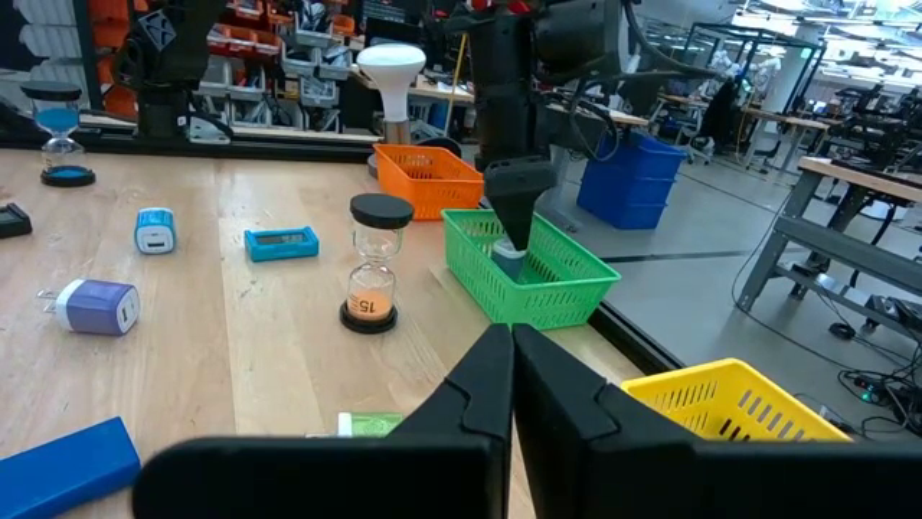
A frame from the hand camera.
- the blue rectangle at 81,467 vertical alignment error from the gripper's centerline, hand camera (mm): 109 down
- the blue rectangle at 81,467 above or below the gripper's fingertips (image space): below
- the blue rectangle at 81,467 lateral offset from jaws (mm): 189 left
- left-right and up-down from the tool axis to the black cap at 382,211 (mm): 69 left, 27 down
